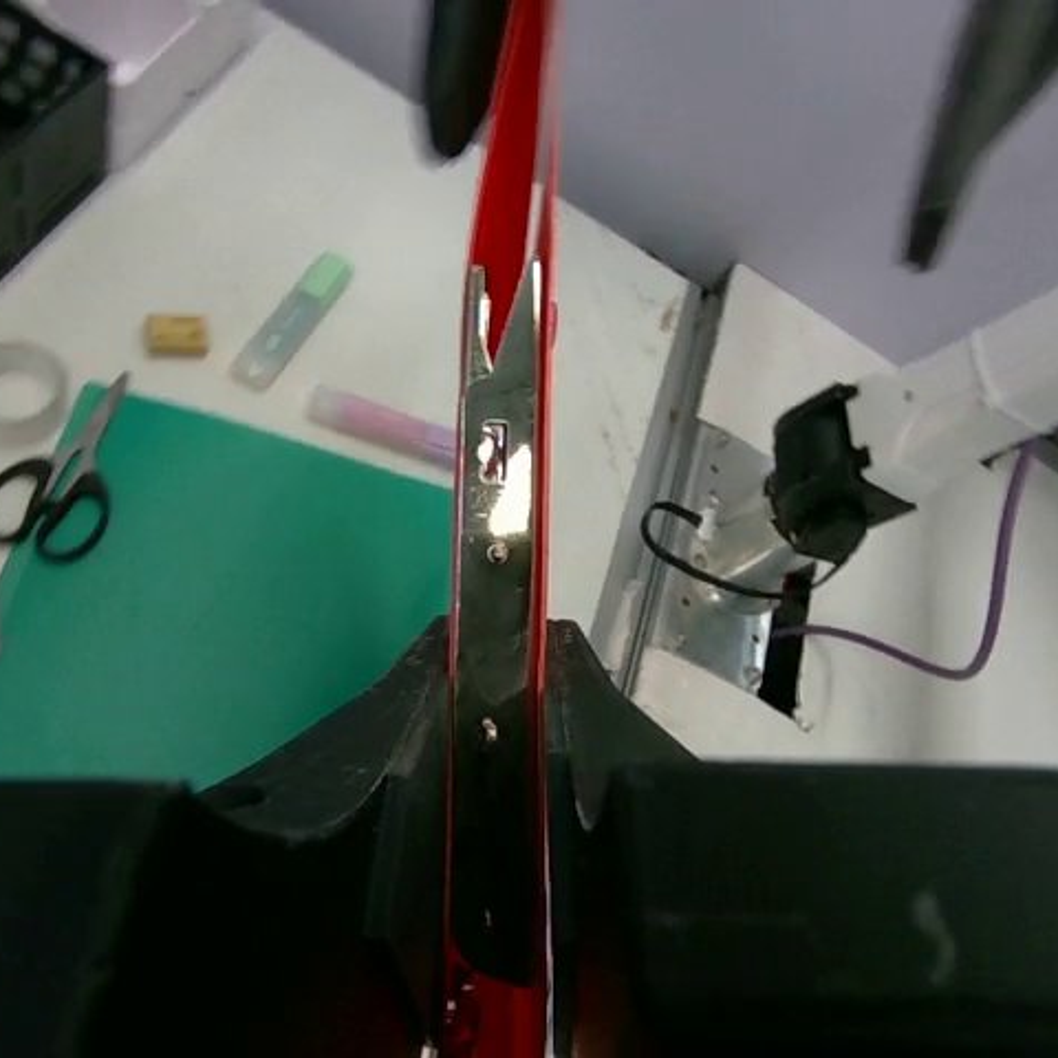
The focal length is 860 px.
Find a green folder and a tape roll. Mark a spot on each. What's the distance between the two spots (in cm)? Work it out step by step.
Green folder: at (263, 571), depth ≈ 47.0 cm
Tape roll: at (9, 358), depth ≈ 44.4 cm
Gap across the image ≈ 16.8 cm
Depth gap = 47.0 − 44.4 = 2.6 cm
Total distance = √(gap across the image² + depth gap²) = √(16.8² + 2.6²) = 17.0 cm
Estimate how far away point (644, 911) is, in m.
0.032
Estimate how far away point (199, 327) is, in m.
0.505
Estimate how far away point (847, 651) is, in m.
0.653
